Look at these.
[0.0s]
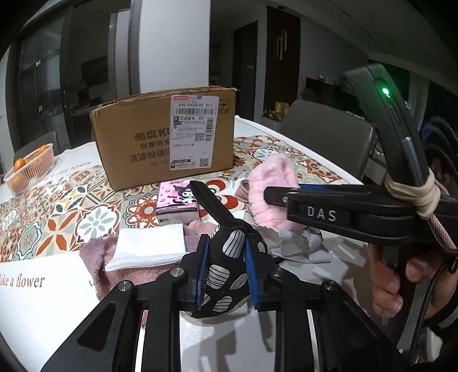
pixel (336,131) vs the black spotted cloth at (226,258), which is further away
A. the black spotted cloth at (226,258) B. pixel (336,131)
B. pixel (336,131)
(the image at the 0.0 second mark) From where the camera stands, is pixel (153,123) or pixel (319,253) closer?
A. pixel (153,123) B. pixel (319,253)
B. pixel (319,253)
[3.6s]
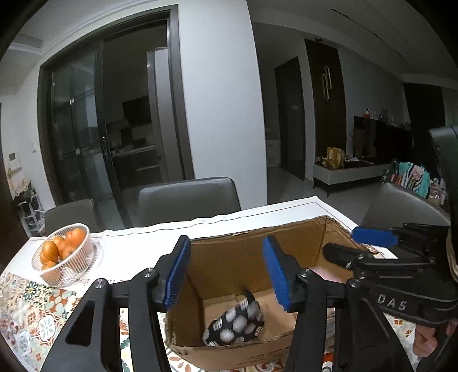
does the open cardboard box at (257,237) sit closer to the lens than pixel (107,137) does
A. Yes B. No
A. Yes
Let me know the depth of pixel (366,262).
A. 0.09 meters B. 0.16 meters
A. 0.09 meters
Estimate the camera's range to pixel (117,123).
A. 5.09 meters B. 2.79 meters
B. 2.79 meters
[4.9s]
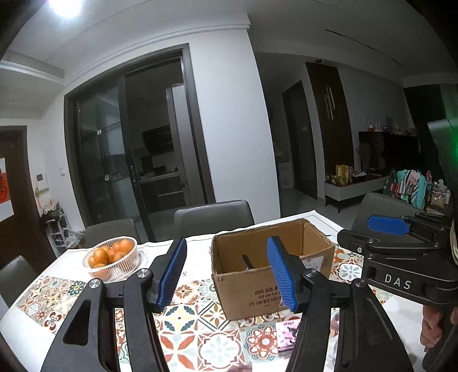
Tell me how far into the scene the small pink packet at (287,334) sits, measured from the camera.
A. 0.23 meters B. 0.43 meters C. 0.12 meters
A. 0.23 meters
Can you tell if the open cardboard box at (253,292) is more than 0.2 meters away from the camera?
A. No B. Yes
B. Yes
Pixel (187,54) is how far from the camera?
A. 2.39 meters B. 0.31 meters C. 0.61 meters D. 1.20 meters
D. 1.20 meters
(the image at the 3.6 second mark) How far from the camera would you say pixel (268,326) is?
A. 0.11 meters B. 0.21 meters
B. 0.21 meters
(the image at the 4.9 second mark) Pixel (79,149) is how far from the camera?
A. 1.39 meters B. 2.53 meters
A. 1.39 meters
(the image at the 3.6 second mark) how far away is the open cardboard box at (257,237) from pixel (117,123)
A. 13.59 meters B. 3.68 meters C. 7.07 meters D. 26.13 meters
B. 3.68 meters
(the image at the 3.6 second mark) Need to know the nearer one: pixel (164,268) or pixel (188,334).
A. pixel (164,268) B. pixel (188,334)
A. pixel (164,268)
